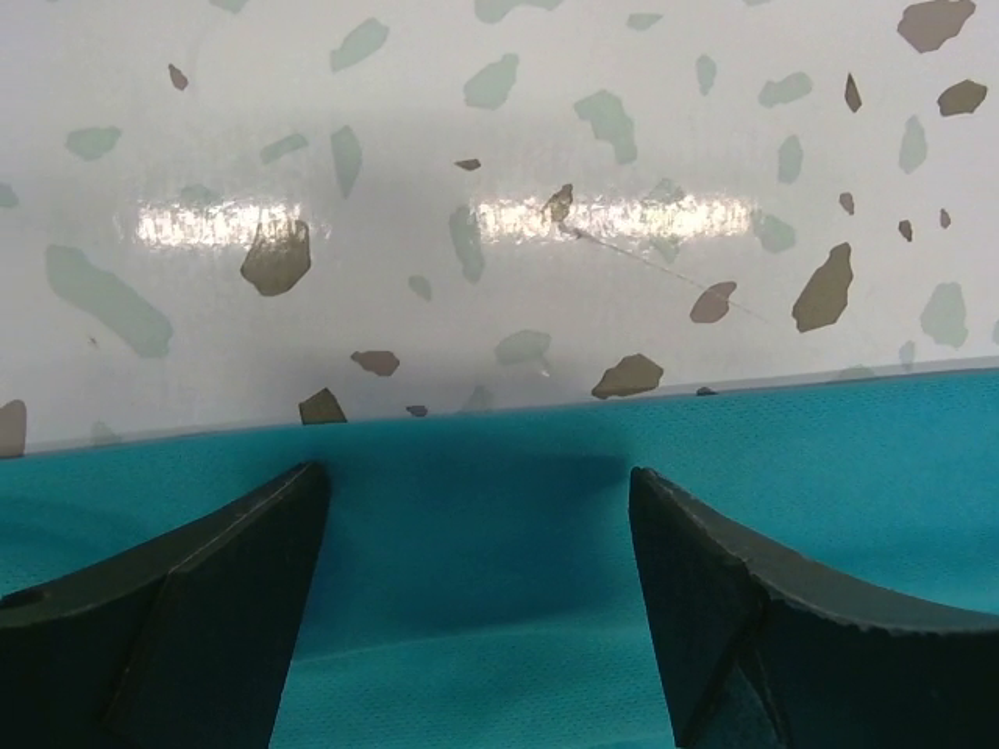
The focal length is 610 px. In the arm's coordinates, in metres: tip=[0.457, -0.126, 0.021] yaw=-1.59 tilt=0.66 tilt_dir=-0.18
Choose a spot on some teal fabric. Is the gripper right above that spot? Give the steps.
Teal fabric: pixel (476, 617)
Going straight down, the gripper lands at: (474, 474)
Gap right in the picture ≈ 0.001 m
Gap up in the picture ≈ -0.040 m
Picture right, in the arm's axes = (cos(yaw), sin(yaw)) = (cos(-1.59), sin(-1.59)) = (-0.019, -1.000)
Picture up, in the arm's axes = (-sin(yaw), cos(yaw)) = (1.000, -0.019)
Move = gap right · picture right + gap up · picture up = 0.001 · (-0.019, -1.000) + (-0.040) · (1.000, -0.019) = (-0.040, 0.000) m
New position = tip + move = (0.457, -0.126) + (-0.040, 0.000) = (0.417, -0.126) m
Distance to move = √((-0.040)² + 0.000²) = 0.040 m
Lined up (within 0.02 m)? 0.040 ≥ 0.02, so no
